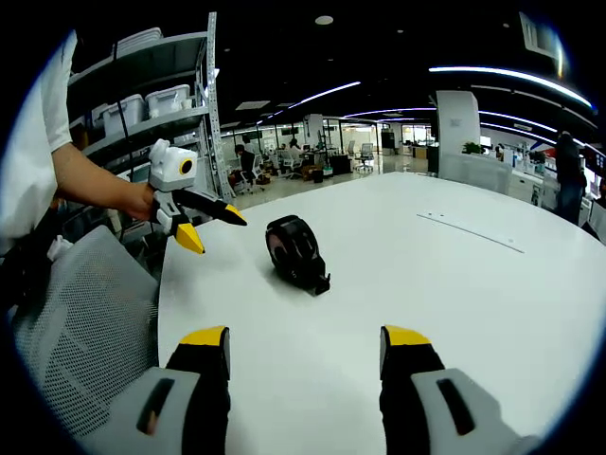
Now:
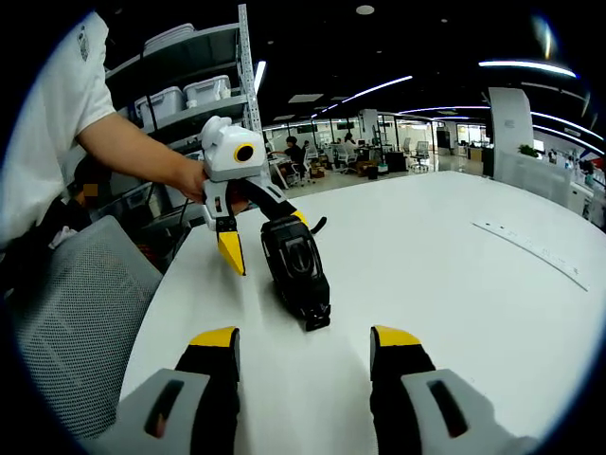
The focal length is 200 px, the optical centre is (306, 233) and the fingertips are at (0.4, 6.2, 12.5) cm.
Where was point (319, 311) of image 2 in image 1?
[322, 279]
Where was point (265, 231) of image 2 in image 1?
[274, 227]
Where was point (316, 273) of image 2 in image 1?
[316, 253]
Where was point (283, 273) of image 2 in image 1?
[295, 254]
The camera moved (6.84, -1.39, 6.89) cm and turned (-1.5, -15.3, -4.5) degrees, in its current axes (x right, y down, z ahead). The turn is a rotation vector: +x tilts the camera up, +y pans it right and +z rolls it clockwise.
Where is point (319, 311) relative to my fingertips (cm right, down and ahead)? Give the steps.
Same point in image 1: (322, 279)
Lens distortion: small
Corrected for the turn = (322, 279) rotated by (1.5, 15.3, 4.5) degrees = (374, 279)
Parallax in x = 374 - 319 = 55 px
Pixels from centre = 374 - 306 = 68 px
Depth = (focal length × move right - pixels from centre × move ahead) / parallax = (200 × 6.84 - 68 × 6.89) / 55 = (1368 - 468.52) / 55 = 899.48 / 55 = 16.4 cm
Right of the camera ≈ 1.2 cm
Down from the camera ≈ 6.7 cm
From the fingertips = (right, down, depth) - fingertips = (1.2, 6.7, 16.4) - (0.4, 6.2, 12.5) = (0.8, 0.5, 3.9) cm
Is that point where the fingertips would close? no
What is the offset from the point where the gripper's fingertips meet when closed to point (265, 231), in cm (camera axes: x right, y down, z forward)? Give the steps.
Same point in image 1: (274, 227)
Lens distortion: small
Corrected for the turn = (274, 227) rotated by (1.5, 15.3, 4.5) degrees = (328, 221)
Parallax in x = 328 - 265 = 63 px
Pixels from centre = 328 - 306 = 22 px
Depth = (focal length × move right - pixels from centre × move ahead) / parallax = (200 × 6.84 - 22 × 6.89) / 63 = (1368 - 151.58) / 63 = 1216.42 / 63 = 19.3 cm
Right of the camera = (x - centre x) × depth / focal length = (265 - 306) × 19.3 / 200 = -4.0 cm
Down from the camera = (y - centre y) × depth / focal length = (231 - 233) × 19.3 / 200 = -0.2 cm
From the fingertips = (right, down, depth) - fingertips = (-4.0, -0.2, 19.3) - (0.4, 6.2, 12.5) = (-4.4, -6.4, 6.8) cm
Is that point where the fingertips would close? no
